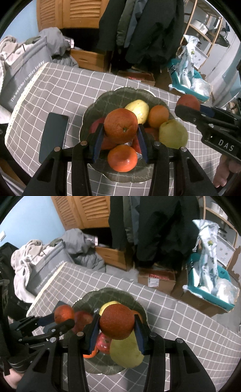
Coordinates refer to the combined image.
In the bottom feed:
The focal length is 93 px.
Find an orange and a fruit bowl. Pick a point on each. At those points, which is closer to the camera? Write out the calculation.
Orange: at (116, 321), depth: about 9.2 cm
Fruit bowl: at (90, 364), depth: about 20.9 cm
Depths: 9.2 < 20.9
Closer: orange
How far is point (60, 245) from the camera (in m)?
0.395
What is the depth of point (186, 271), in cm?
36.3
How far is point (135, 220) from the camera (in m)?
0.323
